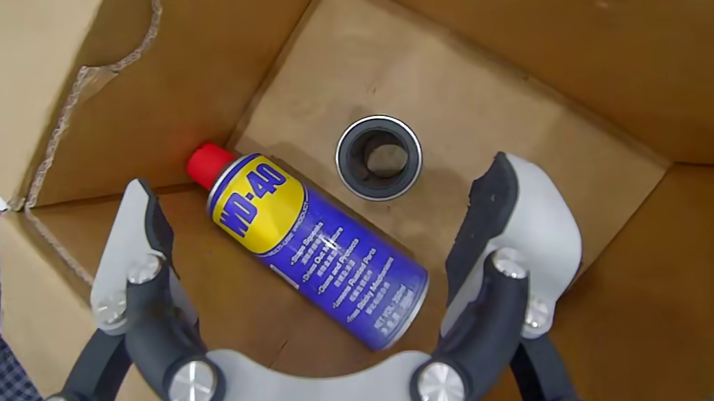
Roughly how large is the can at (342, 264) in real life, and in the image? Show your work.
Real size ≈ 15.7 cm
Endpoints: (221, 171), (413, 320)
Size in pixels = √((413 − 221)² + (320 − 171)²) = 243 px
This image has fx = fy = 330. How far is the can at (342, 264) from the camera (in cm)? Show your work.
Depth = focal length × real size ÷ size in pixels = 330 × 15.7 ÷ 243 = 21.3 cm
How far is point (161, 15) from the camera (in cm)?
16.3
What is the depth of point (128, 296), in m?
0.076
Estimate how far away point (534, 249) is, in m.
0.075
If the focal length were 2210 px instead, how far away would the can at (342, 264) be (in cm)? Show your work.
Depth = focal length × real size ÷ size in pixels = 2210 × 15.7 ÷ 243 = 142.8 cm
